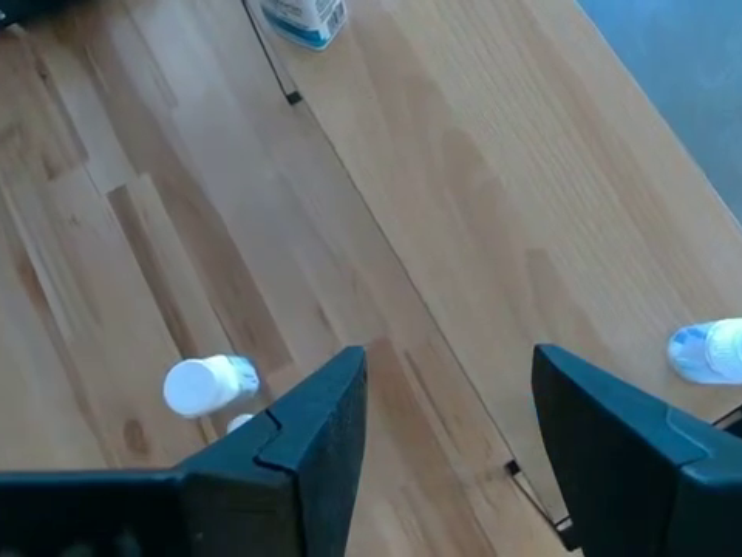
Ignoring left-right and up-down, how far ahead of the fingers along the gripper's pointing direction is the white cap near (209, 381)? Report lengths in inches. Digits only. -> 8.5
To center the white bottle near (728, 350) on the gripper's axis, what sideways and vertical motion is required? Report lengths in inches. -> right by 5.8, down by 2.5
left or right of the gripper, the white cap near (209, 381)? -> left
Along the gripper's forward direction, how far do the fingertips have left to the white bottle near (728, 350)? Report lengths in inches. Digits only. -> 4.9
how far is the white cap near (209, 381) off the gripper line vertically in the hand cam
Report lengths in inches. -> down by 5.5
